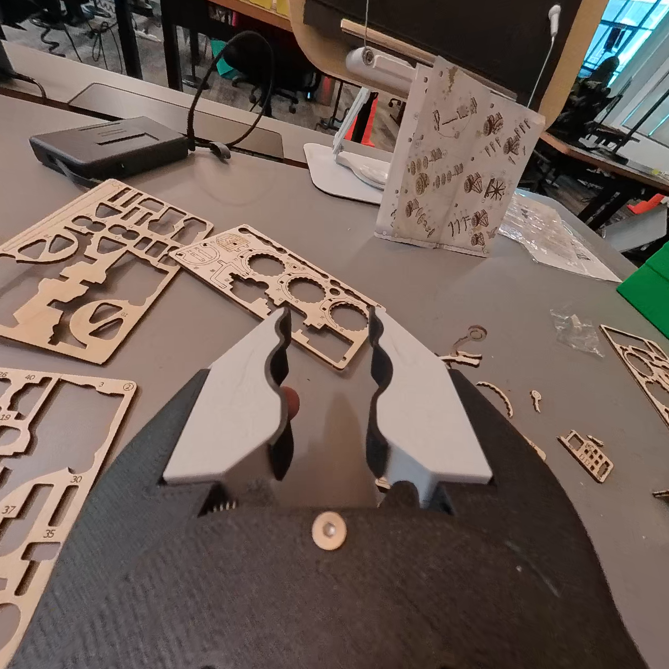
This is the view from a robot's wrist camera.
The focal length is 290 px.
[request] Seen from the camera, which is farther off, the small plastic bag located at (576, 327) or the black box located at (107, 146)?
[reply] small plastic bag
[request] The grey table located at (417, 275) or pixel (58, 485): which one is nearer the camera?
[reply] pixel (58, 485)
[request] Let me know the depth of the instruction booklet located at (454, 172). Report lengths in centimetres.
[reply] 33.3
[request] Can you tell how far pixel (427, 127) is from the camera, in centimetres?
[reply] 29.1
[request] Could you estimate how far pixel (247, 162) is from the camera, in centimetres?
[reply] 37.7
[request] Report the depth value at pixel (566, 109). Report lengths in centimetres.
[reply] 187.1
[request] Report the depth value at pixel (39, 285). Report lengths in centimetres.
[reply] 17.4
